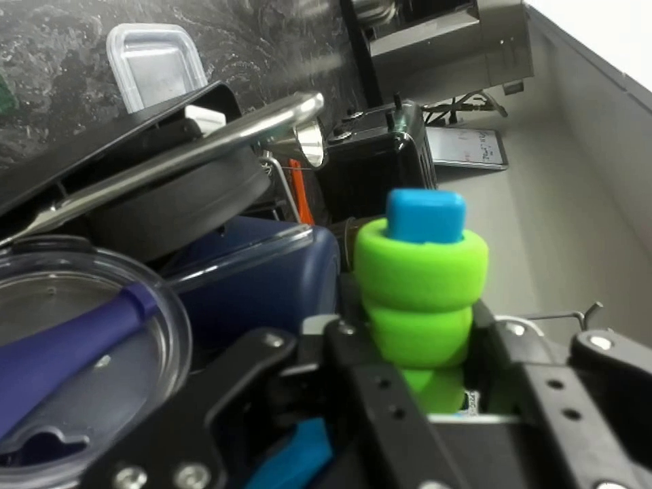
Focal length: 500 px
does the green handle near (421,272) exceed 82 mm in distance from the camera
yes
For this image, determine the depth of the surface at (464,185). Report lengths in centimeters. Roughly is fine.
I'd say 131 cm.
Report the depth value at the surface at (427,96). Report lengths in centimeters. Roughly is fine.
Somewhere near 162 cm.
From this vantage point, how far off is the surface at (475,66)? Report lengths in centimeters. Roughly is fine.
Depth: 153 cm.
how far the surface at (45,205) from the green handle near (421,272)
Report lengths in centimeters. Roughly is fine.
The distance is about 13 cm.
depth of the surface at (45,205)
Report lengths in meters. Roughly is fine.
Roughly 0.17 m from the viewpoint.
